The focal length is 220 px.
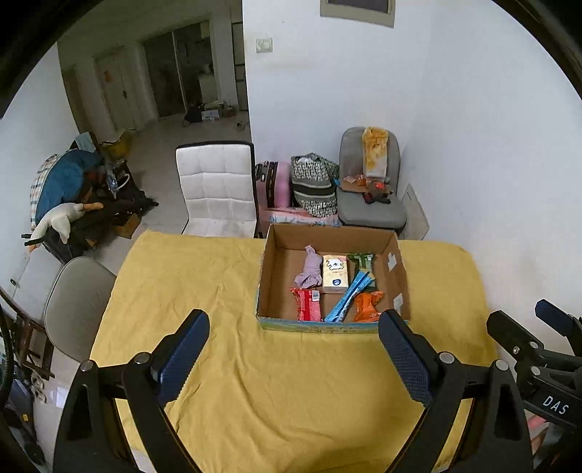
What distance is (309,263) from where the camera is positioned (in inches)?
21.96

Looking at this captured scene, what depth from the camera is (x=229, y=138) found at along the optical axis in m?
2.615

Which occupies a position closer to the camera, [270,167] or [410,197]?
[410,197]

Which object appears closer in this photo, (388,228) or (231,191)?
(231,191)

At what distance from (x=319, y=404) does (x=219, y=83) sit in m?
4.228

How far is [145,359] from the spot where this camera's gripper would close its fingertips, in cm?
8.7

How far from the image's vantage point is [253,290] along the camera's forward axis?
0.562 m

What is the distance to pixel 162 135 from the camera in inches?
112.06

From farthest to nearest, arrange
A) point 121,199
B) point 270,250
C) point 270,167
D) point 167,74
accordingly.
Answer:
point 167,74
point 121,199
point 270,167
point 270,250

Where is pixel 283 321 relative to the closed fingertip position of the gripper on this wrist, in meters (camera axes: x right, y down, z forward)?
(-0.012, 0.113, 0.292)

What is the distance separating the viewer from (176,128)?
9.750 ft

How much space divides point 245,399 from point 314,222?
0.977 m

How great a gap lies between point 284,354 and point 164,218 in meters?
1.725

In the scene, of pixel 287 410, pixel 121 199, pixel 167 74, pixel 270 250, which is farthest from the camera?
pixel 167 74

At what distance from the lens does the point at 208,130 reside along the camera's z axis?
281.7 centimetres

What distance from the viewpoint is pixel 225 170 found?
0.923 m

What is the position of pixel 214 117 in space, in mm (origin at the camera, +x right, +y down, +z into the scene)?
(-1232, -2118, 3054)

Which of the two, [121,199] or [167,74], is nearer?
[121,199]

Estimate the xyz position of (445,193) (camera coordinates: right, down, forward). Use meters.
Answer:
(0.672, -0.230, 0.771)

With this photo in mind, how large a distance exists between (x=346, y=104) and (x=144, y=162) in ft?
8.519

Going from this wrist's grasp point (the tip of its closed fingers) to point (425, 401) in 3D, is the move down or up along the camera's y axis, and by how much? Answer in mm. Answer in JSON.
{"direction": "down", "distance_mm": 23}

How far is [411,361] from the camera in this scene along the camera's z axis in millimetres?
73

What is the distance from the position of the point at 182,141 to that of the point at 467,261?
332.9cm

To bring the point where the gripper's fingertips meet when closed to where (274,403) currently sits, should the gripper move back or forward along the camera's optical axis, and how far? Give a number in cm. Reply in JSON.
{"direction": "forward", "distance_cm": 26.0}

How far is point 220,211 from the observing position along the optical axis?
3.537 feet

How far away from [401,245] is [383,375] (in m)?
0.403

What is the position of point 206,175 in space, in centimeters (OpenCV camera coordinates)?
(-39.0, -33.0, 94.6)
